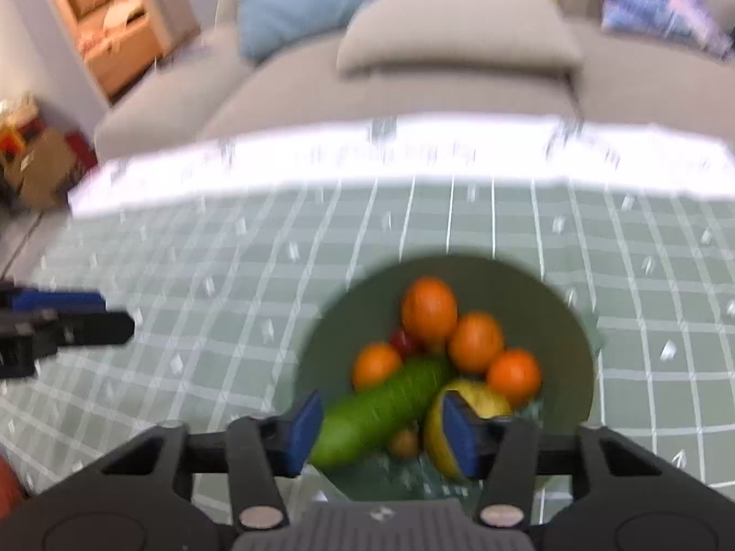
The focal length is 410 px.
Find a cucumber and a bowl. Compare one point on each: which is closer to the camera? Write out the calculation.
Cucumber: pixel (384, 409), depth ≈ 24.3 cm
Bowl: pixel (559, 316), depth ≈ 26.8 cm
Compare the depths: 24.3 < 26.8
Closer to the camera: cucumber
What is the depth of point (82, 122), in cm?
171.3
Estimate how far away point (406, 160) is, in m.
0.512
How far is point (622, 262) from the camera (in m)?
0.361
